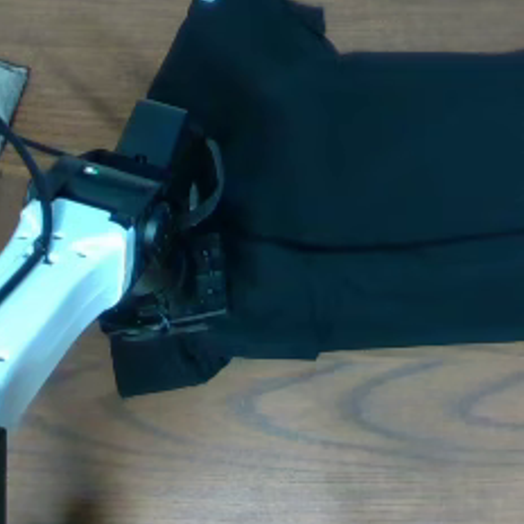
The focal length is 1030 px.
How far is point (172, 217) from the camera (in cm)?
65.1
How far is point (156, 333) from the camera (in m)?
0.789
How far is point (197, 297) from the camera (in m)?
0.777
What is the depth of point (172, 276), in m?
0.728
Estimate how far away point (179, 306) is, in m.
0.764
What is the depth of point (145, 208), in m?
0.609
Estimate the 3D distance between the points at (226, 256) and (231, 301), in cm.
3.6
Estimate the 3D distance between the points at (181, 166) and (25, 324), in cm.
22.8
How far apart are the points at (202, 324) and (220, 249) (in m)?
0.059
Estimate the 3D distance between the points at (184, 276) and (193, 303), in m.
0.037
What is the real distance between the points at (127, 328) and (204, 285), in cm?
6.7
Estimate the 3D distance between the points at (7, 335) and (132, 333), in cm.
28.8
